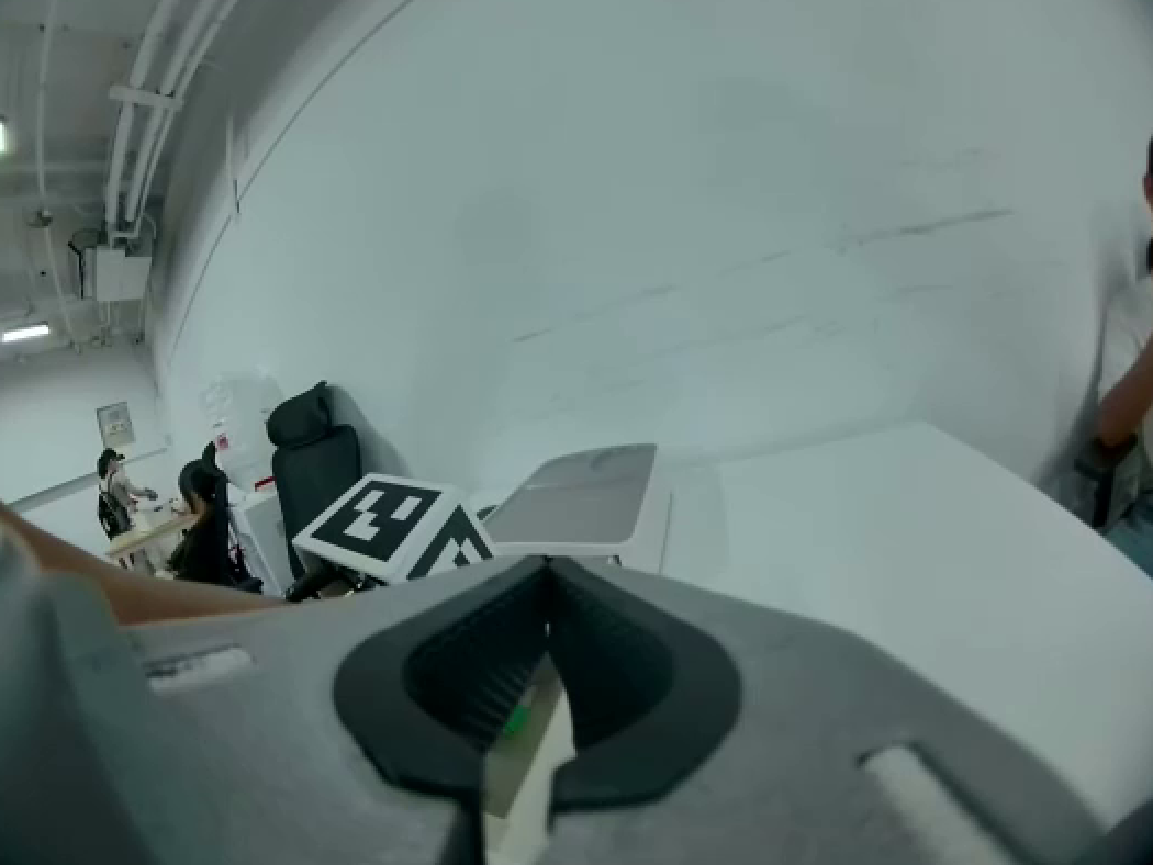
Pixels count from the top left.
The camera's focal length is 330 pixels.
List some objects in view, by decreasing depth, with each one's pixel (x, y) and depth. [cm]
- black office chair: [317, 459], 87.3 cm
- black white marker cube: [387, 528], 14.8 cm

